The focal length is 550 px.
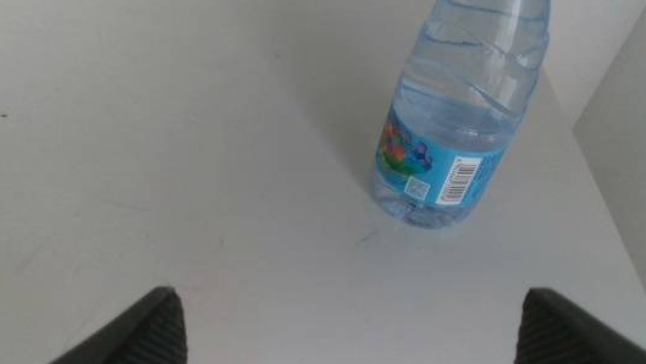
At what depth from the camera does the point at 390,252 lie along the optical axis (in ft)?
0.961

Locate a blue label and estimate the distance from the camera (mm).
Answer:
[439, 170], 273 mm

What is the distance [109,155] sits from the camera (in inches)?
11.91

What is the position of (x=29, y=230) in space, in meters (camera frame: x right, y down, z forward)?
(-0.136, 0.022, 0.258)

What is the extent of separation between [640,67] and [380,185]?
42.2cm

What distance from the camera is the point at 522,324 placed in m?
0.116

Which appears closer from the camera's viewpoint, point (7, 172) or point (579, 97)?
point (7, 172)

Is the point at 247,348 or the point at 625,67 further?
the point at 625,67

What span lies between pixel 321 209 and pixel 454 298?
84mm

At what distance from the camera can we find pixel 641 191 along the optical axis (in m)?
0.541

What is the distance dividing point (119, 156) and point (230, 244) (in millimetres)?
84

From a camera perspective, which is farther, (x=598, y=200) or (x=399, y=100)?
(x=598, y=200)

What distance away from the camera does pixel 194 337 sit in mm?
236

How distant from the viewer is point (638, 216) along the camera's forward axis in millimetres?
538

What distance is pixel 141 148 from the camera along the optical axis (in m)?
0.311

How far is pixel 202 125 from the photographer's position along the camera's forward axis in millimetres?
337

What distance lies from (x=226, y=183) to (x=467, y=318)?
144mm

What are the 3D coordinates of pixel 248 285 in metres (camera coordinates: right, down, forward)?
(-0.035, 0.048, 0.260)
